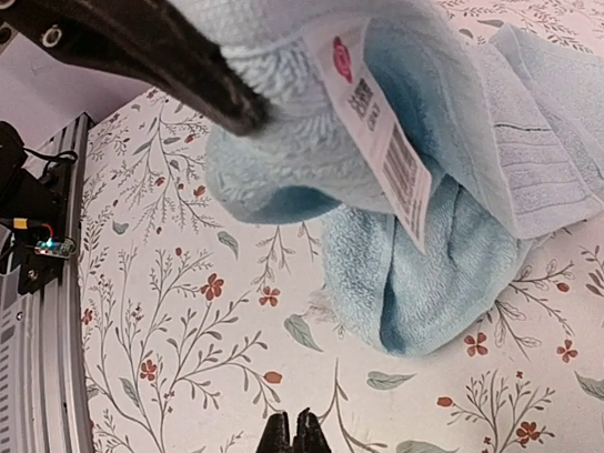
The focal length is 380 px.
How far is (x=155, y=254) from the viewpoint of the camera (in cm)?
29.8

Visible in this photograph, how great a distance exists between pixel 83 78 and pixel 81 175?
0.612ft

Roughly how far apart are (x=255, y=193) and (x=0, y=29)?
0.313 feet

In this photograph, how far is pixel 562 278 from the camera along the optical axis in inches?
7.41

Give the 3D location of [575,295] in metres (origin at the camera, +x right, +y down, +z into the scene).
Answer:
(0.161, 0.039, 0.180)

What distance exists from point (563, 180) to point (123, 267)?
0.351 metres

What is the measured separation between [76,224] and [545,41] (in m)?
0.521

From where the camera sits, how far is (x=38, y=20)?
66mm

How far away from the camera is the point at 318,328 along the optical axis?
0.223m

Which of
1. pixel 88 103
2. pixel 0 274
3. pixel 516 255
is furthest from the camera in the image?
pixel 88 103

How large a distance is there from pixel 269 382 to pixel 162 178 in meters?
0.230

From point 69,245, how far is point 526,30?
1.711 feet

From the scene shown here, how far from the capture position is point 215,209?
0.304 m

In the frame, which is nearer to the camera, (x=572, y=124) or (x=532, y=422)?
(x=532, y=422)

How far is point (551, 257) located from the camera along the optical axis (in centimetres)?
19.7

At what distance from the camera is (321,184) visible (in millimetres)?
77

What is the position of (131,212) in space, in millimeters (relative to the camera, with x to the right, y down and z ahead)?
(-164, -14, 340)

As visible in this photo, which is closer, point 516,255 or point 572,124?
point 516,255

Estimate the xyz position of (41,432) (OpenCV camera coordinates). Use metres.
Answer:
(-0.219, 0.174, 0.233)

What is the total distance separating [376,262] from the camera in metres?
0.203

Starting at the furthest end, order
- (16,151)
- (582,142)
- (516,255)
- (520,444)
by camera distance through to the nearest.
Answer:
1. (16,151)
2. (582,142)
3. (516,255)
4. (520,444)

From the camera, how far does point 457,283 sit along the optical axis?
0.643ft

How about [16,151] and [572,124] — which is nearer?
[572,124]
